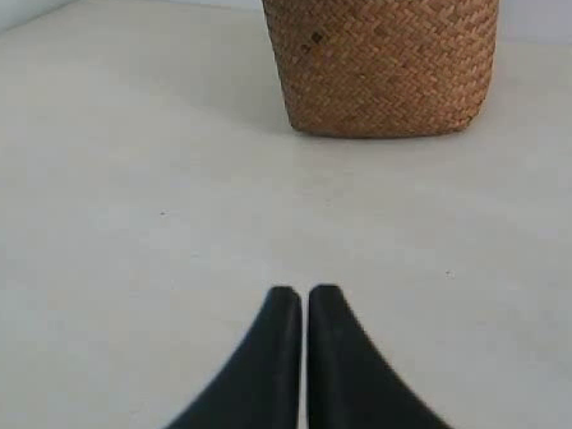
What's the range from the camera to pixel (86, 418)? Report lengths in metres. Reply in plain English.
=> Pixel (86, 418) has a depth from the camera of 0.372 metres.
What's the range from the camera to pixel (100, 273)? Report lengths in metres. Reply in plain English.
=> Pixel (100, 273) has a depth from the camera of 0.473 metres.
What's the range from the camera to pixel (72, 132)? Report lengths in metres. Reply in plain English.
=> Pixel (72, 132) has a depth from the camera of 0.678 metres.
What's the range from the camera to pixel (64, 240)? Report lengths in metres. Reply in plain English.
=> Pixel (64, 240) has a depth from the camera of 0.515 metres.
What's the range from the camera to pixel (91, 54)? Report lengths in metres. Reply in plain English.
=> Pixel (91, 54) has a depth from the camera of 0.871 metres.
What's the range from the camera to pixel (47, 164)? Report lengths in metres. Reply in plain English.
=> Pixel (47, 164) has a depth from the camera of 0.628 metres.
